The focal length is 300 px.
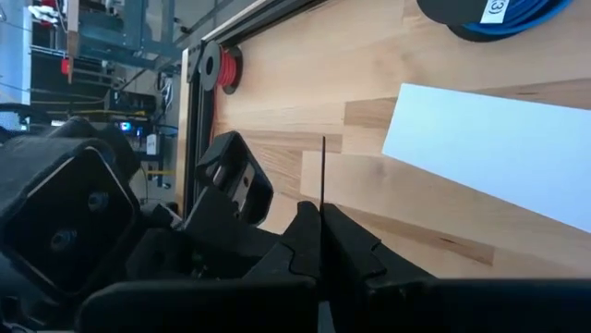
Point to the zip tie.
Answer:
(323, 176)

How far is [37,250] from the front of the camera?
100mm

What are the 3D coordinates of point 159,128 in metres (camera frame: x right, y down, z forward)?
(-1.558, -0.458, 3.465)

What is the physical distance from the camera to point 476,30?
0.554 ft

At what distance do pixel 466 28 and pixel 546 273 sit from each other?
139 millimetres

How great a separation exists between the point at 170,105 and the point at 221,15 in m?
1.27

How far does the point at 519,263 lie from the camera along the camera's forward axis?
0.15 meters

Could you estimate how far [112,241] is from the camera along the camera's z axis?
0.410 ft

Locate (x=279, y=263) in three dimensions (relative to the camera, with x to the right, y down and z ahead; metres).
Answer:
(-0.003, 0.020, 0.063)

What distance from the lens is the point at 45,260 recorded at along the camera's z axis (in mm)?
103

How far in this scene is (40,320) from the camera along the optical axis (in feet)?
0.41

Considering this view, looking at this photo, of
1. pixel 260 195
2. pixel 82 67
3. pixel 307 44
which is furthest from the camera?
pixel 82 67

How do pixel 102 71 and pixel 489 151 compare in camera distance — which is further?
pixel 102 71

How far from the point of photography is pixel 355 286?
6.4 centimetres

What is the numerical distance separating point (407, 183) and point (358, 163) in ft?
0.15

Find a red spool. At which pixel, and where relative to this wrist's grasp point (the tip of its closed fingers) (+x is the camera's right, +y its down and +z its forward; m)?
[226,64], offset (-0.100, -0.157, 0.291)

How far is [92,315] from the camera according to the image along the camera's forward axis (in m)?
0.04

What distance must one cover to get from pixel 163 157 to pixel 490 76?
3513mm

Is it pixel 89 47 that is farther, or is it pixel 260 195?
pixel 89 47
